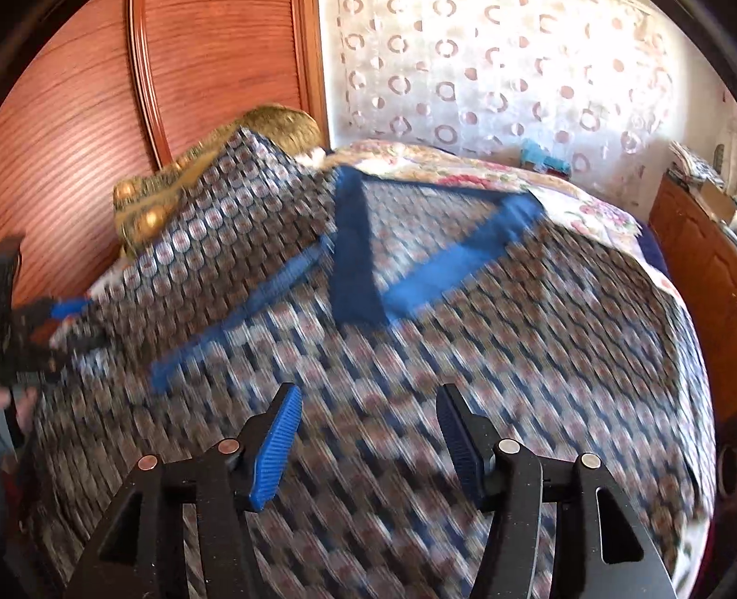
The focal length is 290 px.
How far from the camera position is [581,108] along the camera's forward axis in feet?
3.54

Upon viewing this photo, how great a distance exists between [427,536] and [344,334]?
12.3 cm

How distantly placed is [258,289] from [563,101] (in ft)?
6.17

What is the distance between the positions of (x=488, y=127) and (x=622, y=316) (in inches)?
68.46

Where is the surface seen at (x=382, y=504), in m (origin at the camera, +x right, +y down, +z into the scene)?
(0.007, 0.093, 0.110)

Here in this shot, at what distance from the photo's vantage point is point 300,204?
0.28 meters

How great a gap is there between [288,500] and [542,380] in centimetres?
15.3

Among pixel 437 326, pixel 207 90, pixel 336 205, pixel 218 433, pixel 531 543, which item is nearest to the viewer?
pixel 531 543

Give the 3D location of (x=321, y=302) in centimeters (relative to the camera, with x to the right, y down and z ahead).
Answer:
(-3.2, 0.2, 19.8)

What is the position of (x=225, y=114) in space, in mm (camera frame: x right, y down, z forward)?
(-444, -587, 711)

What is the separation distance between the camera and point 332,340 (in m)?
0.18

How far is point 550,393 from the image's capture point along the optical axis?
0.14 metres

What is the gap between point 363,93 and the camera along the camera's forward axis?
1602mm

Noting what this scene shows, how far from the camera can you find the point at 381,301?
7.64 inches

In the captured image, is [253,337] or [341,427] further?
[253,337]

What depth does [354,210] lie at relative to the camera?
273 millimetres

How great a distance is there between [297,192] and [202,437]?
24.7 cm

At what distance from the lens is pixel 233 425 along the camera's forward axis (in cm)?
13.8

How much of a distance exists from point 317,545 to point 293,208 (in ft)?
0.89

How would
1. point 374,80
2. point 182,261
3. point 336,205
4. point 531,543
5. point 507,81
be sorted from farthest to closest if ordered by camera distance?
point 374,80
point 507,81
point 336,205
point 182,261
point 531,543

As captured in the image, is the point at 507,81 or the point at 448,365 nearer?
the point at 448,365

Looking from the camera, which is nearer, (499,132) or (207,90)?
(207,90)

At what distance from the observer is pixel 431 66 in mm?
1322
